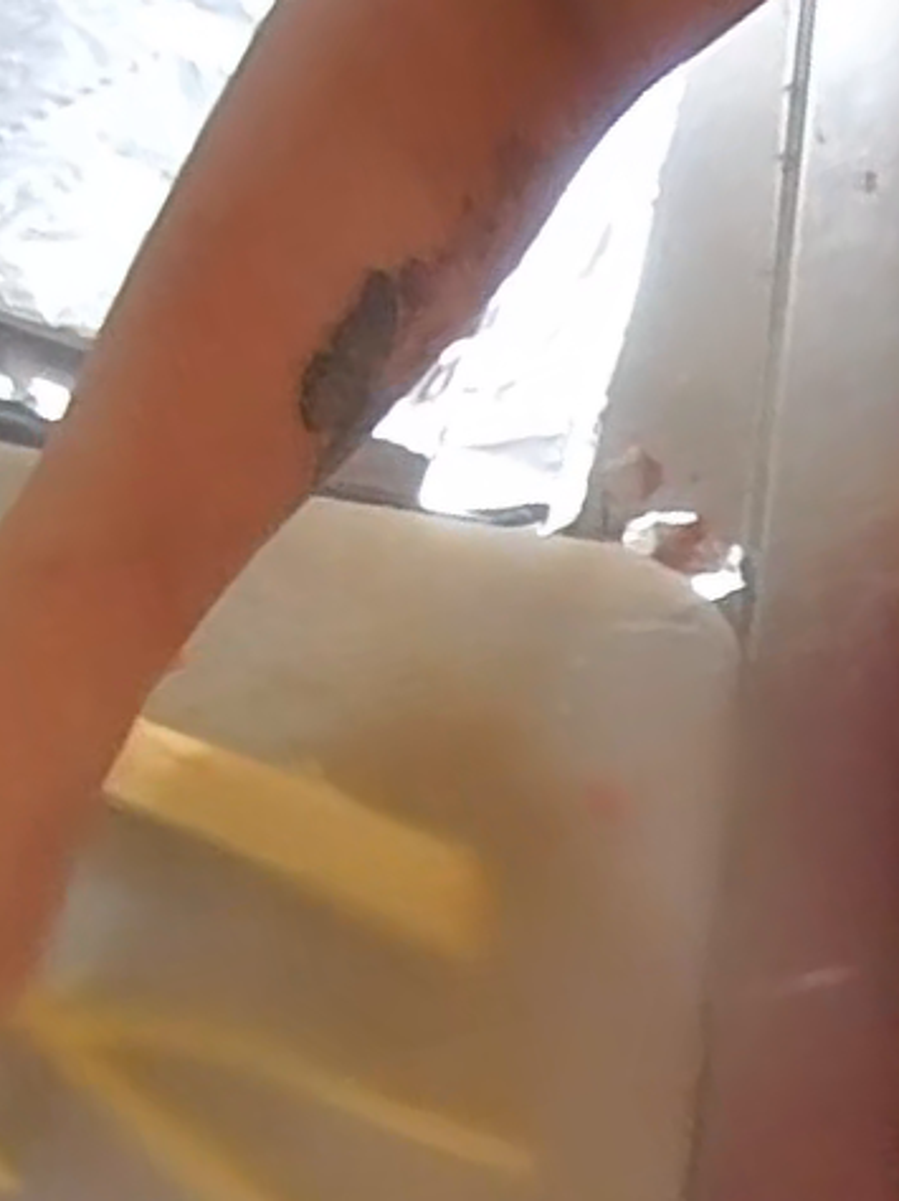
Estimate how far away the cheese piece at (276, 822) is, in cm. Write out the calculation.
Edges: (122, 748), (490, 921)
Physical size ~ 10.4 cm
Size in pixels = sqrt((490 - 122)**2 + (921 - 748)**2) = 407 px
Focal length ~ 1460 px
Distance from the camera = focal length * physical size / size in pixels = 1460 * 10.4 / 407 = 37.3 cm
